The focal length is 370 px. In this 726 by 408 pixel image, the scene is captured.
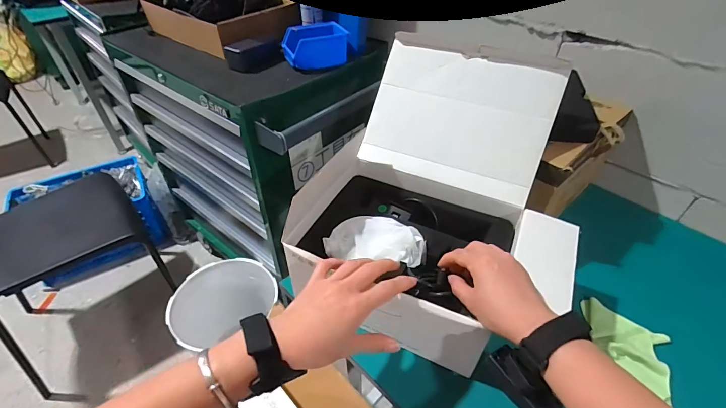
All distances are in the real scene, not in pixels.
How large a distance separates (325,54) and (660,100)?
0.651m

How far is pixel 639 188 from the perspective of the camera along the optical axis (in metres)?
0.698

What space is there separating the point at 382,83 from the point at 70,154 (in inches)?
86.35

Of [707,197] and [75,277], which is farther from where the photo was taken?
[75,277]

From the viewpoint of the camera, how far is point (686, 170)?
24.85 inches

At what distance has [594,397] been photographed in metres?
0.282

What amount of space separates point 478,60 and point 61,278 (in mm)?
1677

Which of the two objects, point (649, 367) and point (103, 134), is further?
point (103, 134)

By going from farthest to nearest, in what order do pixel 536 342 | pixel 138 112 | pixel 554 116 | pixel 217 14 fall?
pixel 138 112 → pixel 217 14 → pixel 554 116 → pixel 536 342

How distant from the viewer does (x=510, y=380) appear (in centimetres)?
34.0

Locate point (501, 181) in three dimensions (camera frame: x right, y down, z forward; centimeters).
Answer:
(20.4, -3.3, 53.8)

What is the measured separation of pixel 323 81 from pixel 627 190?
0.680m

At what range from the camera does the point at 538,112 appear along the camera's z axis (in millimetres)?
510

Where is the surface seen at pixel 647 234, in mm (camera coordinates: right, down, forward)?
(506, 54, 652)

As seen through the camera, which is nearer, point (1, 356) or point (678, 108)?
point (678, 108)

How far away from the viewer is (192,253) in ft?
5.197

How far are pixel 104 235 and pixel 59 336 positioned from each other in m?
0.434

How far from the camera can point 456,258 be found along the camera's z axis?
0.425m

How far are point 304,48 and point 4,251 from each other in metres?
1.059

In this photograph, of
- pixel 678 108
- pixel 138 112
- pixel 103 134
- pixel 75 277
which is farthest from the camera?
pixel 103 134

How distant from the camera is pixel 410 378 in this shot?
0.467m

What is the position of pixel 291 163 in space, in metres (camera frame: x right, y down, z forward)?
(-0.166, -0.094, 0.847)

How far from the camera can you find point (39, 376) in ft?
3.676
